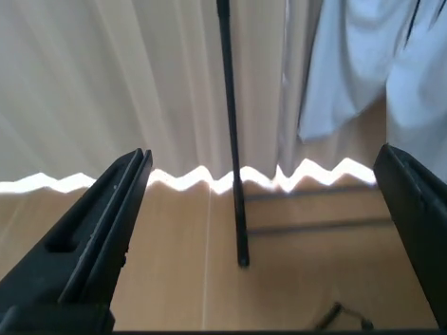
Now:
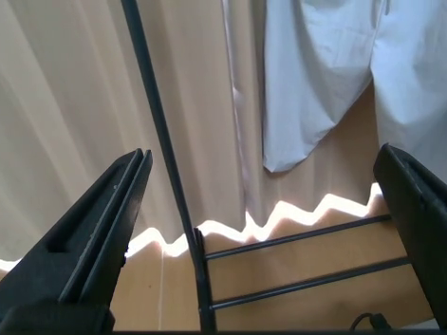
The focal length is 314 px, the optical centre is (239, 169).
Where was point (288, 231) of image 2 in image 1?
[308, 186]
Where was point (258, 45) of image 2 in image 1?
[307, 45]
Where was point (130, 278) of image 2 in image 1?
[182, 208]
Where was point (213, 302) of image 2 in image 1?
[247, 233]
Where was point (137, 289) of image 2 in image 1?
[190, 215]
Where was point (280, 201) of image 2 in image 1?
[306, 159]
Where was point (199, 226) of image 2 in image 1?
[239, 173]
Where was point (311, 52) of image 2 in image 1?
[347, 60]
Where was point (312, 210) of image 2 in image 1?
[331, 169]
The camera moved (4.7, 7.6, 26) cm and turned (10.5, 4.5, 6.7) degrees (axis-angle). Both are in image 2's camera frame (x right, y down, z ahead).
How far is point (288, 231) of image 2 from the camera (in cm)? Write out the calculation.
Same point in image 1: (308, 186)
Lens distortion: small
With the camera's turn undone = (308, 186) rotated by (-10.5, -4.5, -6.7) degrees = (289, 237)
Shift in y = 237 − 231 = 6 px, too small to triangulate
Depth by eye ≈ 102.9 cm
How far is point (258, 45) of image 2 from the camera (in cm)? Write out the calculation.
Same point in image 1: (307, 45)
Lens distortion: small
With the camera's turn undone = (307, 45) rotated by (-10.5, -4.5, -6.7) degrees = (268, 104)
Shift in y = 104 − 45 = 59 px
Pixels from centre = 104 − 169 = -65 px
Depth = (focal length × move down − pixels from centre × move ahead) ÷ shift = (314 × 7.6 − (-65) × 26) ÷ 59 = (2386.4 − (-1690)) ÷ 59 = 4076.4 ÷ 59 = 69.1 cm
